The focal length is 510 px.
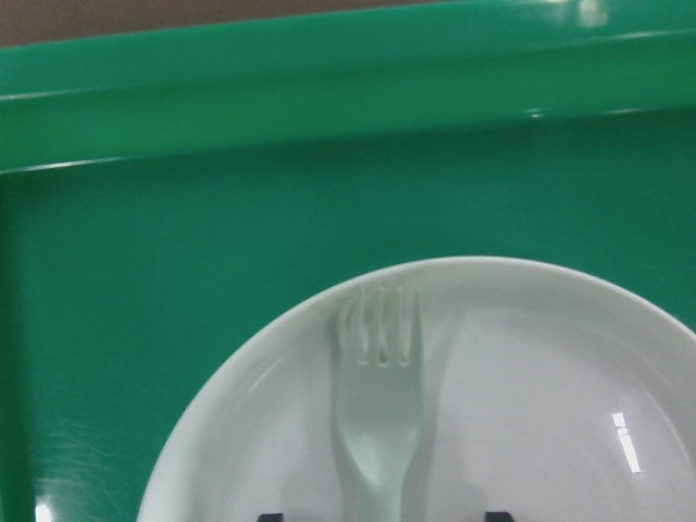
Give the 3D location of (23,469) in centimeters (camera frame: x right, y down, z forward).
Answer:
(-10.1, 6.4, 15.6)

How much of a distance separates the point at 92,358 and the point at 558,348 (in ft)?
0.466

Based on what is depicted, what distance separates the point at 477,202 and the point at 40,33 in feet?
0.481

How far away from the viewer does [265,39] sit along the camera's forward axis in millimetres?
124

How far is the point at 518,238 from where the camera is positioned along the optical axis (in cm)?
15.7

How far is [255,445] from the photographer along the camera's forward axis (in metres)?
0.151

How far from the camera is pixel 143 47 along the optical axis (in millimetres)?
124

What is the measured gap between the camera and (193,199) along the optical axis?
0.512 ft

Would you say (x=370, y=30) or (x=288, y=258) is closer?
(x=370, y=30)

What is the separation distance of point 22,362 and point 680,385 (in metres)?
0.199

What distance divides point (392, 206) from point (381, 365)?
0.160 ft

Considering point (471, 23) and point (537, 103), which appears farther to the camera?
point (537, 103)

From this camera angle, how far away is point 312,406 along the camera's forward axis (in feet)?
0.496

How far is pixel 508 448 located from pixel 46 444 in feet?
0.468

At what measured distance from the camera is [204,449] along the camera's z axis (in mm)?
143

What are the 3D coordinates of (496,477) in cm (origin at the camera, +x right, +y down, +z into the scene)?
(4.5, 6.5, 15.3)

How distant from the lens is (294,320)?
0.134m

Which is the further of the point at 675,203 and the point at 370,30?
the point at 675,203

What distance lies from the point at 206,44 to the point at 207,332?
0.271ft

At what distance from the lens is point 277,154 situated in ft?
0.511

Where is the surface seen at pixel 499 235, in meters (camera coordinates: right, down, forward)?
(0.047, -0.009, 0.156)
